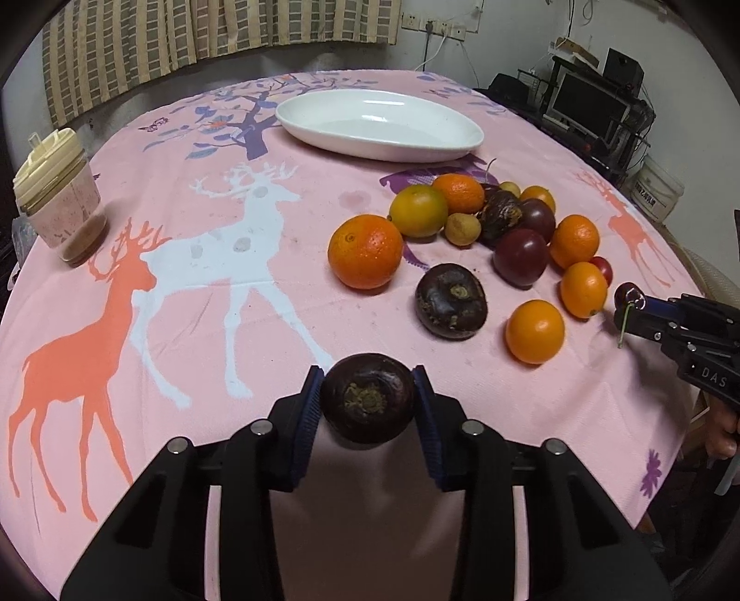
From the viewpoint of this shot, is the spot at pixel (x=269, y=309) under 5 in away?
no

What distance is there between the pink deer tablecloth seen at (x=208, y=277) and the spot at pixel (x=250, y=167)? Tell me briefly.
roughly 5.7 in

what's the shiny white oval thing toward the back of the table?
it's an empty white dish.

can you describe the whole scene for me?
a table with a pink patterned cloth holds a pile of oranges and other small round fruits, plus a white dish and a lidded container. a black gripper in front is holding a dark round item, and another gripper comes in from the right. there's a patterned curtain and a screen in the background.

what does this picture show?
two black grippers are picking up round produce from a table covered with a pink cloth.

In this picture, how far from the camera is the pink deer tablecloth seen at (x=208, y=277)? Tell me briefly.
About 6.4 in from the camera.

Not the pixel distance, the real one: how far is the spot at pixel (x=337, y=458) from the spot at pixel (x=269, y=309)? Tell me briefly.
Estimated: 3.4 in.

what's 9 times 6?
it's 54

